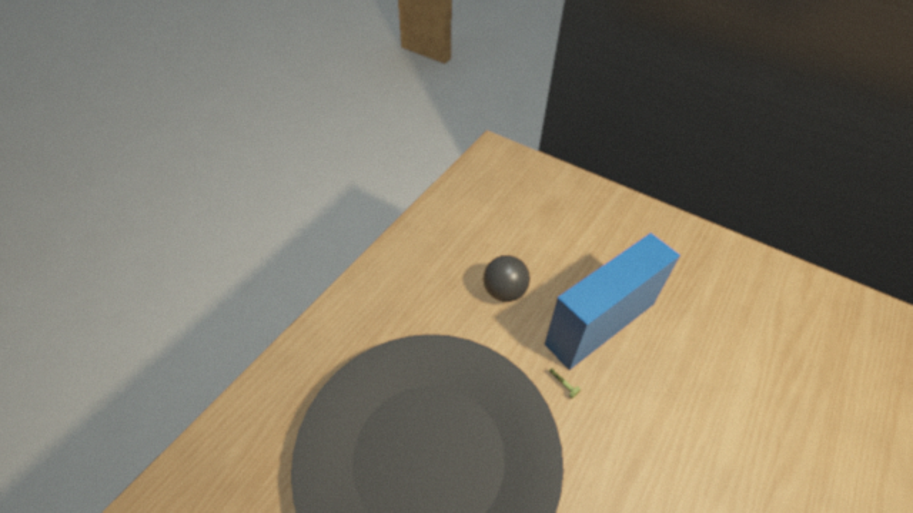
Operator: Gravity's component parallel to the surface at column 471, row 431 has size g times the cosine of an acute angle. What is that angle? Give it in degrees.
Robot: ~90°.
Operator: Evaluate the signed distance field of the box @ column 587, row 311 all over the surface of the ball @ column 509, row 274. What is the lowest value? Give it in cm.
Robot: ~5.5 centimeters.
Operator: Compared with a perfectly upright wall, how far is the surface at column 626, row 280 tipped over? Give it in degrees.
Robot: ~90°.
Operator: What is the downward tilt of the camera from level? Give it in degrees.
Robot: ~51°.
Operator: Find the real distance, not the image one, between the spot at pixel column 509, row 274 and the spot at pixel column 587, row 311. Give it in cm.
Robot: ~11.2 centimeters.
